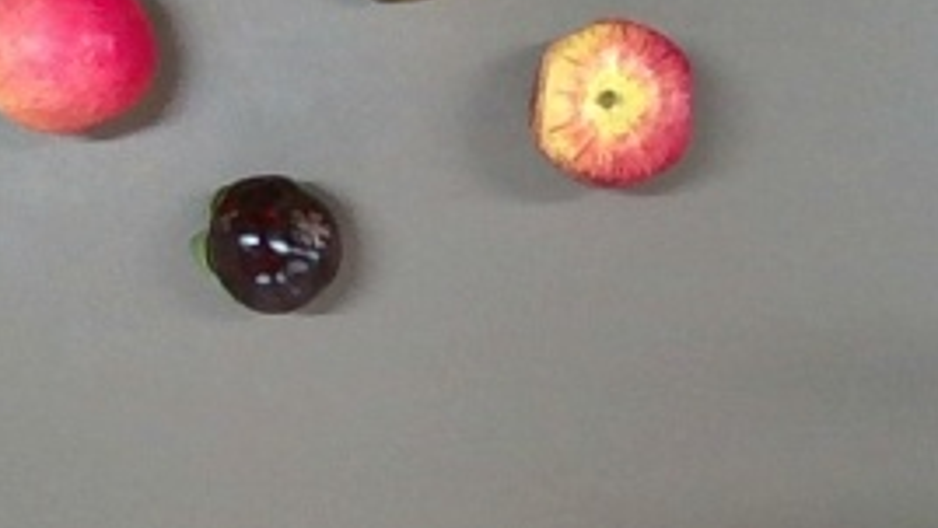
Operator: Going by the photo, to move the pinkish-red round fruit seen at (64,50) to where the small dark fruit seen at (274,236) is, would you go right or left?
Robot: Right.
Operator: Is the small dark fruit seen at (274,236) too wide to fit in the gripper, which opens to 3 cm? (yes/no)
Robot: Yes.
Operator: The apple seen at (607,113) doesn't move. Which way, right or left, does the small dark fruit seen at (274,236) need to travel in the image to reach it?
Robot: Right.
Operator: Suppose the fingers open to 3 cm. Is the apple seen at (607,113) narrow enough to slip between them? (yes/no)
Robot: No.
